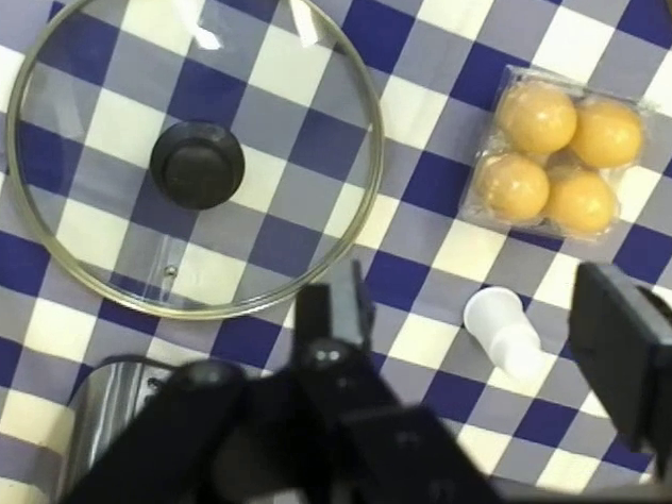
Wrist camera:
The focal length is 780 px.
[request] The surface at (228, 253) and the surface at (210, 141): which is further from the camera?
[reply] surface at (228, 253)
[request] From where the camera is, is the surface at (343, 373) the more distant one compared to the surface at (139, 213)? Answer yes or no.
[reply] no
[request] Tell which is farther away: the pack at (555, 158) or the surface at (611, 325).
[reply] pack at (555, 158)
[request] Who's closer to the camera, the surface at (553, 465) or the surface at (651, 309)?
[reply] surface at (651, 309)
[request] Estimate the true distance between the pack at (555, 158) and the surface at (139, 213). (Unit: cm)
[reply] 28.6
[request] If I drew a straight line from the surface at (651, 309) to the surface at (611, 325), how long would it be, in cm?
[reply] 0.9
